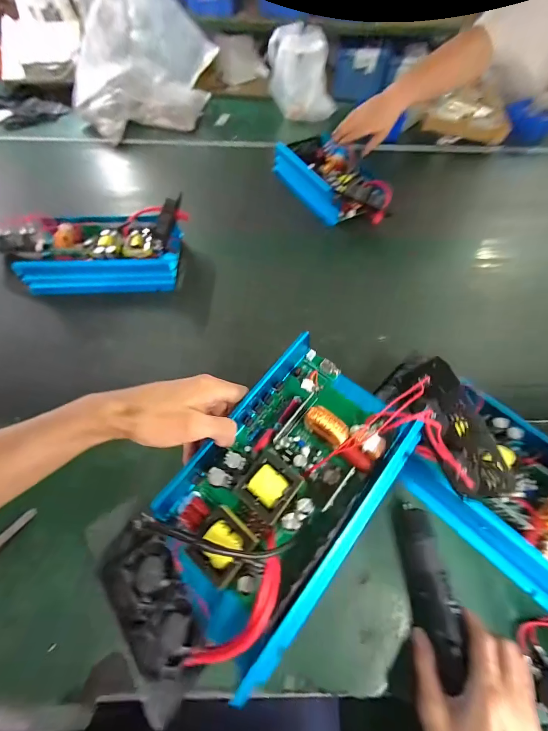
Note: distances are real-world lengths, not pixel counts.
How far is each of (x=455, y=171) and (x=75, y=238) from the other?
99.3 cm

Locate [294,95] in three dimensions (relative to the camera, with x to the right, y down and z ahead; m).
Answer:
(0.055, -0.733, 0.865)

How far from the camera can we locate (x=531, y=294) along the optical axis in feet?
3.970

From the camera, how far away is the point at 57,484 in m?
0.403

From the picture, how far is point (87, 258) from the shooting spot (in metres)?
0.594

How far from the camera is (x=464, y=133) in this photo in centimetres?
84.0

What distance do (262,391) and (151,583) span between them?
0.581 ft

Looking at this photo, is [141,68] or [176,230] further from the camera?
[141,68]

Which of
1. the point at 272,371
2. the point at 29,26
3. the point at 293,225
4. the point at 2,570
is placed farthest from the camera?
the point at 29,26

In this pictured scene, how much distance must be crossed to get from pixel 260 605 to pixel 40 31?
145.2 cm

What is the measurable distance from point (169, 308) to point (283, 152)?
1.565 feet

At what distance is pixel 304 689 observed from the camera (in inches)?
12.42

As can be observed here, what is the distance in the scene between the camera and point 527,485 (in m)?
0.393

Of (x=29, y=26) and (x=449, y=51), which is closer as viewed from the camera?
(x=449, y=51)

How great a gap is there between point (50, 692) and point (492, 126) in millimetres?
1328

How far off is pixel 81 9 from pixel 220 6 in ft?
4.909

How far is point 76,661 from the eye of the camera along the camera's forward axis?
1.139 feet

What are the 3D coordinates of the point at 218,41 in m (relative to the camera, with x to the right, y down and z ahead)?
(-0.361, -2.093, 2.057)

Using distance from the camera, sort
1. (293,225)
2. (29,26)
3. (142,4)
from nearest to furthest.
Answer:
(293,225) → (29,26) → (142,4)

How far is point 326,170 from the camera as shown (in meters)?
0.745

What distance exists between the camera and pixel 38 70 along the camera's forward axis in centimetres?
92.3

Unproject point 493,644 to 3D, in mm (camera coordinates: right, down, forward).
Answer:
(204, 258, 294)

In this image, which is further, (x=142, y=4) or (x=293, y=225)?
(x=142, y=4)
